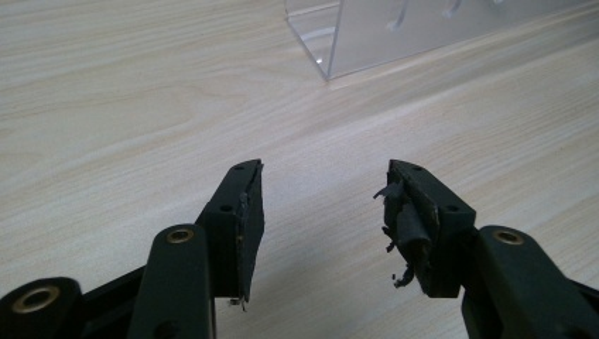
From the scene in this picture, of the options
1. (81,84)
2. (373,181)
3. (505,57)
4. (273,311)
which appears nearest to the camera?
(273,311)

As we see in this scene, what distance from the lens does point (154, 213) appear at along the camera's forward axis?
0.143 metres

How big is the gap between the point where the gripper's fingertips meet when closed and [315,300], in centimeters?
4.9

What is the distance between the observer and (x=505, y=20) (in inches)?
8.37

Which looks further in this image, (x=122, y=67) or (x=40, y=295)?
(x=122, y=67)

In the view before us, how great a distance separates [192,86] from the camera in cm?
18.2

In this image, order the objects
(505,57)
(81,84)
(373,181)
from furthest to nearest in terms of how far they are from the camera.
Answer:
1. (505,57)
2. (81,84)
3. (373,181)

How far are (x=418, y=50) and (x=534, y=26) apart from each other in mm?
104

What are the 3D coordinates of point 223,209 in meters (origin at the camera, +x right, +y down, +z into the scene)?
(-0.018, 0.010, 0.074)

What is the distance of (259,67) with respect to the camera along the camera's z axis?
192 millimetres

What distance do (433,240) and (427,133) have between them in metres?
0.116

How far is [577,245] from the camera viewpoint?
14.4cm

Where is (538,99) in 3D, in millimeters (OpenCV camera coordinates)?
(150, -44, 191)

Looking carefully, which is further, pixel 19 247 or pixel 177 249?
pixel 19 247

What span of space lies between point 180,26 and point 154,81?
5.2 centimetres

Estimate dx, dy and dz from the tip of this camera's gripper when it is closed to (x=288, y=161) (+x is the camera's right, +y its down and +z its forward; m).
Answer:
(-0.015, -0.012, 0.046)

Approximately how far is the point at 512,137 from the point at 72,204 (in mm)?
234

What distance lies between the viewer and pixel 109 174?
15.1 centimetres

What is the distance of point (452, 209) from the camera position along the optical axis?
70 mm

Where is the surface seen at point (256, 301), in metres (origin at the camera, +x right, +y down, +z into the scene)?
(-0.018, 0.055, 0.127)

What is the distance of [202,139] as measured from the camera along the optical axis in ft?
0.539

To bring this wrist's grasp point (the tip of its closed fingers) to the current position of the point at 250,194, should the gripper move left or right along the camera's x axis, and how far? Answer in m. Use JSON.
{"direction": "left", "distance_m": 0.023}

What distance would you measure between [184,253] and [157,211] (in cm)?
9.2

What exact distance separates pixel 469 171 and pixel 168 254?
0.509ft

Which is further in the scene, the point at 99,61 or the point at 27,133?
the point at 99,61

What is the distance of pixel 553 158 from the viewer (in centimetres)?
17.0

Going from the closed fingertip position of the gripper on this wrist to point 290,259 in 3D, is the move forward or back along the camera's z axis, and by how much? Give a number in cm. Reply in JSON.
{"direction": "forward", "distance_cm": 2.2}
